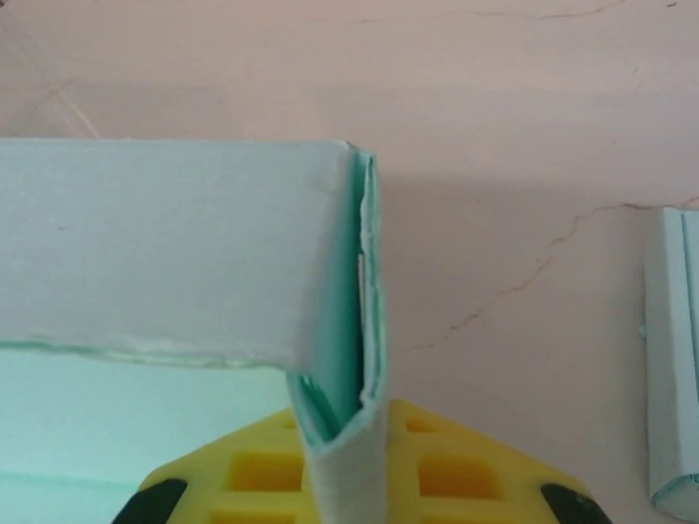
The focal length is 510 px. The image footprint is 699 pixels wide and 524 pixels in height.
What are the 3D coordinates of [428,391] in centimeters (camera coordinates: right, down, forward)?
(3.4, 5.5, 21.9)

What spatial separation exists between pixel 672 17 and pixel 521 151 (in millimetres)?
149

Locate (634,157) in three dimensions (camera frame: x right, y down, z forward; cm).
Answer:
(15.0, -5.5, 26.2)

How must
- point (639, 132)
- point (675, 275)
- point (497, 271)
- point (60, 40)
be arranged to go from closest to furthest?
point (675, 275) < point (497, 271) < point (639, 132) < point (60, 40)

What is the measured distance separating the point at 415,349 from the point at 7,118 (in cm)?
41.3

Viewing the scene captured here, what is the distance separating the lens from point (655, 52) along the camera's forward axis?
0.988 feet

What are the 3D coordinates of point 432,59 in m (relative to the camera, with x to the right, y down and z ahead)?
(0.057, -0.140, 0.346)

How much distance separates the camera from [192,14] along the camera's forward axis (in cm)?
46.1

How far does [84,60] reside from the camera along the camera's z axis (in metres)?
0.459

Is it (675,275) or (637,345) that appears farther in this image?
(637,345)

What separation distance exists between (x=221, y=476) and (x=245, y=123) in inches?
12.39

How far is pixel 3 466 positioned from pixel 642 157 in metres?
0.295

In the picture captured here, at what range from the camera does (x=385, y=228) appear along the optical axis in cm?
27.3

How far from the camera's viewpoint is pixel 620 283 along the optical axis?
22.6 centimetres

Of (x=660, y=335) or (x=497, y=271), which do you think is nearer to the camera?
(x=660, y=335)

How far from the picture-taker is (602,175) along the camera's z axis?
0.260 meters

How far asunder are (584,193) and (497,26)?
6.36 inches

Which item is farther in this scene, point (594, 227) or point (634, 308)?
point (594, 227)

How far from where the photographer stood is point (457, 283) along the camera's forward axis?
0.245 m

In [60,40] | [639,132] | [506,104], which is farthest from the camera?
[60,40]

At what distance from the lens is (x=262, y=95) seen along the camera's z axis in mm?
365

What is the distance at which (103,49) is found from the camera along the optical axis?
0.461 metres

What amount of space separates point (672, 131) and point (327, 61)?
230mm
